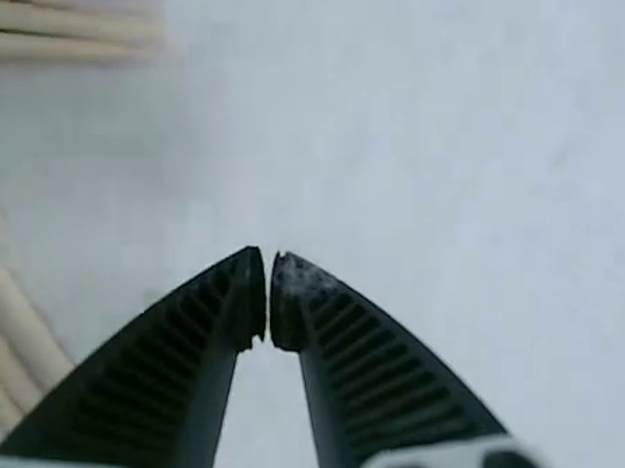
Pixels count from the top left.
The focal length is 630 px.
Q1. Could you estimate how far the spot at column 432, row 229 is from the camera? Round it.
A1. Looks like 17 cm.

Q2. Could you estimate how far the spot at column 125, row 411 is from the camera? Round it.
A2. Looks like 9 cm.

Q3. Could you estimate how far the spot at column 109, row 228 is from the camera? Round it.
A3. Looks like 15 cm.

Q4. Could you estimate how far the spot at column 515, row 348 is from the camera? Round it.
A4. Looks like 18 cm.

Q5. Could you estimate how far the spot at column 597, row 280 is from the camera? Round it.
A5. Looks like 19 cm.

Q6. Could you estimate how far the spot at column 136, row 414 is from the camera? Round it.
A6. Looks like 9 cm.

